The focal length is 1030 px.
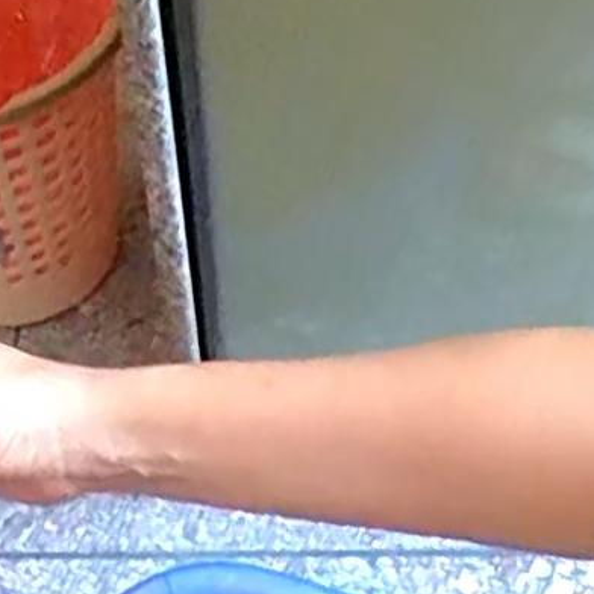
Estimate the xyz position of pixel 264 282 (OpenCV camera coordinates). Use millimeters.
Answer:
(-29, -13, 913)

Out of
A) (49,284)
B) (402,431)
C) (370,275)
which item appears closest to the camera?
(402,431)

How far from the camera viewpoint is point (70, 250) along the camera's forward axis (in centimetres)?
78.2

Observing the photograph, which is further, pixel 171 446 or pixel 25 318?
pixel 25 318

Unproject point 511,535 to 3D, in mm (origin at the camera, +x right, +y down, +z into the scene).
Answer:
(72, 81, 352)

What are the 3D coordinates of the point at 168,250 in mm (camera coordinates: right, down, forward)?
(-66, -24, 528)

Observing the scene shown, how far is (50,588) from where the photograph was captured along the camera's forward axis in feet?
2.270

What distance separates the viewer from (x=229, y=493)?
36.8 cm

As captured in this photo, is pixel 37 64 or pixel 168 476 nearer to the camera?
pixel 168 476

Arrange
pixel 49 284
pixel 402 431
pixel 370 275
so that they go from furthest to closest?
pixel 370 275 > pixel 49 284 > pixel 402 431

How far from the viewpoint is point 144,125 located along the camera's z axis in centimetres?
46.4

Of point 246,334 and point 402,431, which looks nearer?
point 402,431

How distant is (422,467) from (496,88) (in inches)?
26.44

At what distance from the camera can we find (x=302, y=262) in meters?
0.905

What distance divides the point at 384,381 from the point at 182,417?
0.228 feet

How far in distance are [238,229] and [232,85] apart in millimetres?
122

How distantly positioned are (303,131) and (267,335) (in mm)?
187

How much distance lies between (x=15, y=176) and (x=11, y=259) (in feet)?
0.280

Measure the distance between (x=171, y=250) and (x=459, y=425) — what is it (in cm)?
23.6

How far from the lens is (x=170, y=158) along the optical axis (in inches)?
18.95

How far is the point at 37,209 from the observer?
28.64 inches

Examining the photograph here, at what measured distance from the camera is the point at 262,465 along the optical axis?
35.5cm

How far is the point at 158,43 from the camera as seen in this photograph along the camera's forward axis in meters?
0.429
